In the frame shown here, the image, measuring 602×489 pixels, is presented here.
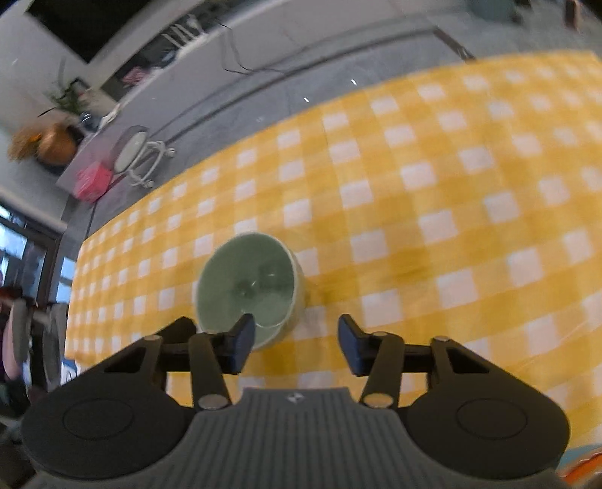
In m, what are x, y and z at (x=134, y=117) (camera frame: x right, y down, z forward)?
(-0.935, -0.780, 1.292)

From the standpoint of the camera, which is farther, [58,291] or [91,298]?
[58,291]

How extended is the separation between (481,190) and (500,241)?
0.047 meters

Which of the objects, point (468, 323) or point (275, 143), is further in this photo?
point (275, 143)

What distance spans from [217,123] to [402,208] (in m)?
1.157

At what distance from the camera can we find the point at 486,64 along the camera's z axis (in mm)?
230

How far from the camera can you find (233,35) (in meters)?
0.986

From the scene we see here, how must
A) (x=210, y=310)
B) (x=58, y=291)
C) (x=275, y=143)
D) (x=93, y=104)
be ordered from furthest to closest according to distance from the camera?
(x=58, y=291) → (x=93, y=104) → (x=275, y=143) → (x=210, y=310)

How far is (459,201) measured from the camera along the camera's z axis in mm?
200

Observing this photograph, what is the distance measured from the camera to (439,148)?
22.4cm

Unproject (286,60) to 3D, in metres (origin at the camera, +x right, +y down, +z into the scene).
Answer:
(-0.051, -0.925, 1.127)

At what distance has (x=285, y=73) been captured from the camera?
1077mm

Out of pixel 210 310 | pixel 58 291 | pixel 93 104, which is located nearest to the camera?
pixel 210 310

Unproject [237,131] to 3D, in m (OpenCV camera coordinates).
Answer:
(-0.239, -0.487, 1.042)

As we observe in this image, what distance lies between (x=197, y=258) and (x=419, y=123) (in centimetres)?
27.7

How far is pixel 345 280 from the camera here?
0.220 m

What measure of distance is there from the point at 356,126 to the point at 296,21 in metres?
1.142

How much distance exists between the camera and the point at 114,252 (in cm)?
40.4

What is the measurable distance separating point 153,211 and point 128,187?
1.221m

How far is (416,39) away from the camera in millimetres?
831

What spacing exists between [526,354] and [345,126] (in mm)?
275

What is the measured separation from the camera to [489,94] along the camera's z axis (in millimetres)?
217
